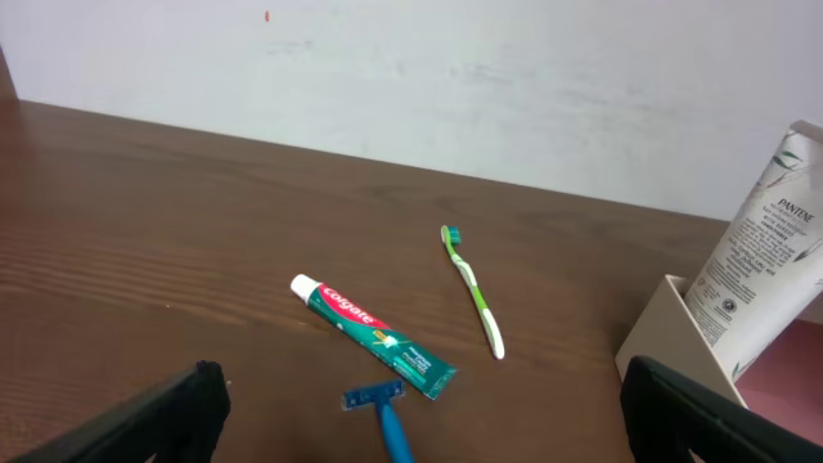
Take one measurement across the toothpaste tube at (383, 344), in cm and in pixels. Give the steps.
Physical size ≈ 14.5 cm
Opposite edges: (291, 284), (445, 385)
Size in the image = sqrt((445 - 291)^2 + (385 - 284)^2) = 184 px
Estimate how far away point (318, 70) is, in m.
0.549
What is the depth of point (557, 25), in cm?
50.7
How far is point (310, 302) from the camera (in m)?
0.332
